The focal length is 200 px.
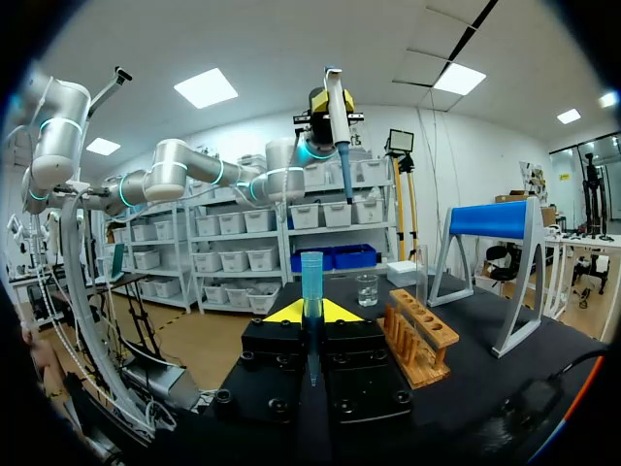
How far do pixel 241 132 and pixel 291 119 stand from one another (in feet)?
2.48

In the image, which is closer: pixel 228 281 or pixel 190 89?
pixel 190 89

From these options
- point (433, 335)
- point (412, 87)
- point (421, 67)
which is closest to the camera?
point (433, 335)

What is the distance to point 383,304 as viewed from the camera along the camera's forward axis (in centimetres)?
56.1

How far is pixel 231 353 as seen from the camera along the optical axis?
136.6cm

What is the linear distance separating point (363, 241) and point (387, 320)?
7.183 feet

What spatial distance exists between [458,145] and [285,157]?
126.56 inches

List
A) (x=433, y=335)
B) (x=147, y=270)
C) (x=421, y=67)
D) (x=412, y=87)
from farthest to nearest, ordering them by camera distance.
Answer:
1. (x=147, y=270)
2. (x=412, y=87)
3. (x=421, y=67)
4. (x=433, y=335)

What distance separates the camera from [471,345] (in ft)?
0.85

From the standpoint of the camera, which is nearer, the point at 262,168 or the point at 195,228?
the point at 262,168

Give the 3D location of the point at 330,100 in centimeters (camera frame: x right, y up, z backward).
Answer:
(2.3, 18.6, -26.1)

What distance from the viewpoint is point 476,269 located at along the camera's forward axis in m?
2.25

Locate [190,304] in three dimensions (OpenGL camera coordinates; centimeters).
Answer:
(-177.5, -111.1, -238.8)

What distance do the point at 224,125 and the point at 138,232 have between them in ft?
6.85

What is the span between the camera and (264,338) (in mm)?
77

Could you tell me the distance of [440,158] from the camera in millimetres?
2466

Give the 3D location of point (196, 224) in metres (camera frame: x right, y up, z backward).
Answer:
(-1.612, 0.026, -2.464)

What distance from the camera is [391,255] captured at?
7.659ft

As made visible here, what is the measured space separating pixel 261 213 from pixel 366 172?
116.5 cm

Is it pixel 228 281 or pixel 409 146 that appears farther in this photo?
pixel 228 281

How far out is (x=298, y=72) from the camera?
1776mm

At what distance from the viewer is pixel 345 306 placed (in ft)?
1.92

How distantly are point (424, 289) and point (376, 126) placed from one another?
2.75 meters
